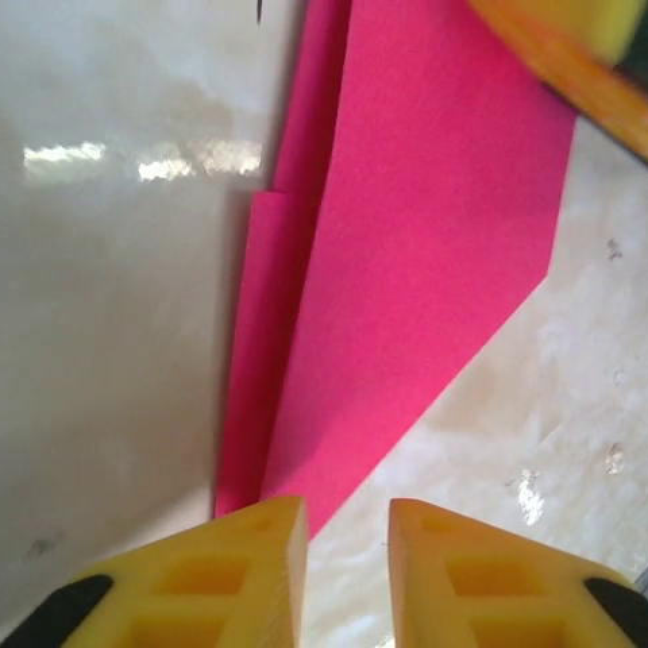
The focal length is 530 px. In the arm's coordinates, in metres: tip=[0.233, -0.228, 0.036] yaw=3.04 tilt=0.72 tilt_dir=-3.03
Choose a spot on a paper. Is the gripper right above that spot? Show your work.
Paper: pixel (421, 230)
Spot straight below the gripper: (278, 468)
Gap right in the image: about 0.039 m
Gap up in the image: about 0.045 m
Image right, in the arm's axes = (cos(yaw), sin(yaw)) = (cos(3.04), sin(3.04)) = (-0.995, 0.101)
Image up, in the arm's axes = (-sin(yaw), cos(yaw)) = (-0.101, -0.995)
Move = gap right * image right + gap up * image up = 0.039 * (-0.995, 0.101) + 0.045 * (-0.101, -0.995) = (-0.043, -0.041) m
New position = tip + move = (0.233, -0.228) + (-0.043, -0.041) = (0.190, -0.269) m
Distance to move = sqrt((-0.043)^2 + (-0.041)^2) = 0.059 m
Lined up (within 0.02 m)? 0.059 >= 0.02, so no
